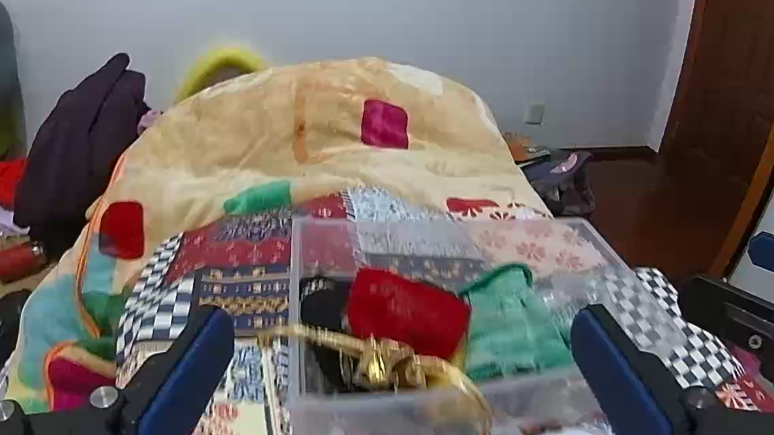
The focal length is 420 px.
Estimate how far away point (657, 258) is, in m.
1.39
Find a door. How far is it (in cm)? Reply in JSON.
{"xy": [745, 23], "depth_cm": 135.1}
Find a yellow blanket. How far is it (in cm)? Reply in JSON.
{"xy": [294, 132], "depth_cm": 66.6}
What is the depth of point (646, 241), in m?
1.49
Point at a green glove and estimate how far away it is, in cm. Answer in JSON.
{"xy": [509, 324], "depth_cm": 24.6}
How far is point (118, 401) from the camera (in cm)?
6.0
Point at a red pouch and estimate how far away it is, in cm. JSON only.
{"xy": [407, 310], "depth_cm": 22.8}
